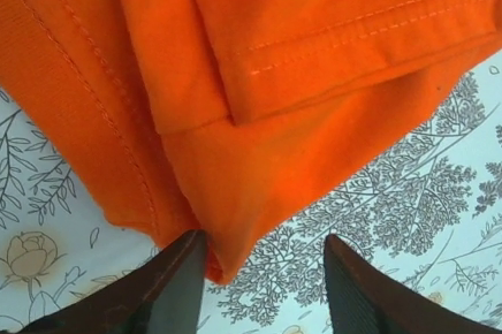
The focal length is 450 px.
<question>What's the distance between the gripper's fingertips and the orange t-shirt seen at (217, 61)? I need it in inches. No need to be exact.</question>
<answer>2 inches.</answer>
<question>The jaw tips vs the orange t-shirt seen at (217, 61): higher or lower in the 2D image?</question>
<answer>Lower.</answer>
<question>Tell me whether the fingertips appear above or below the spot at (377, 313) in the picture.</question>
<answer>Above.</answer>
